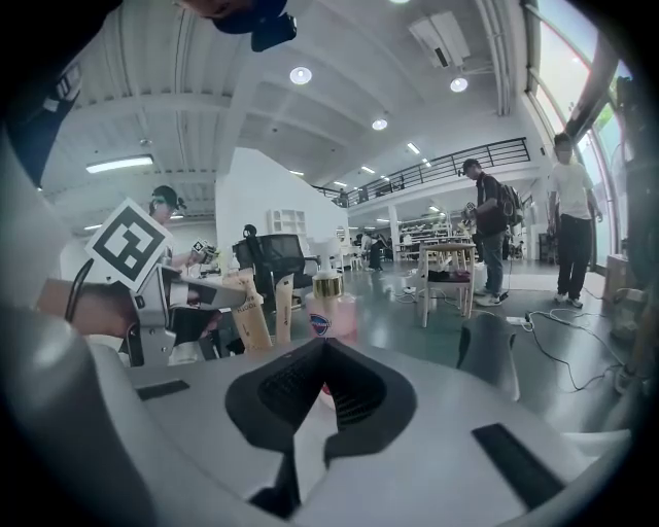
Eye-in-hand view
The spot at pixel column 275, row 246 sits 6 feet from the camera.
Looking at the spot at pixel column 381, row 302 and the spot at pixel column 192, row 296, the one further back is the spot at pixel column 381, row 302.
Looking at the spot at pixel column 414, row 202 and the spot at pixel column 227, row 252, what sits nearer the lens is the spot at pixel column 227, row 252.
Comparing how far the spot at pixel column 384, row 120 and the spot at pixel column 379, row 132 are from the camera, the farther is the spot at pixel column 379, row 132.
